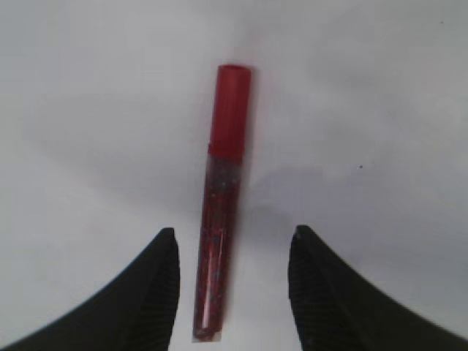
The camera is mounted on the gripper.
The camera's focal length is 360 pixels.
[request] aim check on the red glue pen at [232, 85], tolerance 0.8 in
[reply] nope
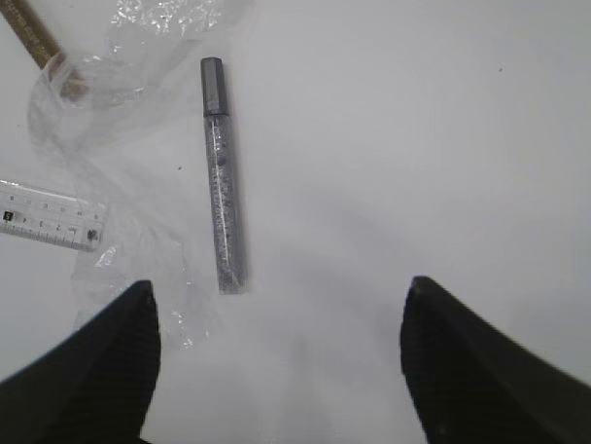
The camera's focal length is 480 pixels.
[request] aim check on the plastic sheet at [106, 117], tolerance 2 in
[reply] nope
